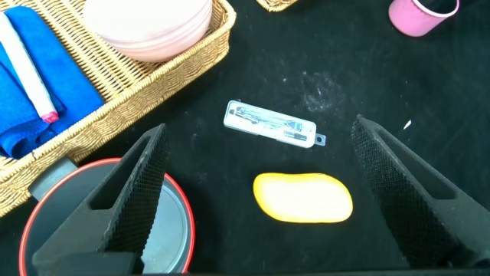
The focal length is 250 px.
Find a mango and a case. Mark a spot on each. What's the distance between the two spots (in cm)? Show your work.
Mango: pixel (303, 198), depth ~ 27.8 cm
Case: pixel (269, 125), depth ~ 33.4 cm
Difference across the image ~ 9.0 cm
Depth difference = 33.4 - 27.8 = 5.6 cm
Straight-line distance = sqrt(difference across the image**2 + depth difference**2) = sqrt(9.0**2 + 5.6**2) = 10.6 cm
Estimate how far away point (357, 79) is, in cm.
39.0
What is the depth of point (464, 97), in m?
0.413
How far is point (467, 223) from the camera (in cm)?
6.8
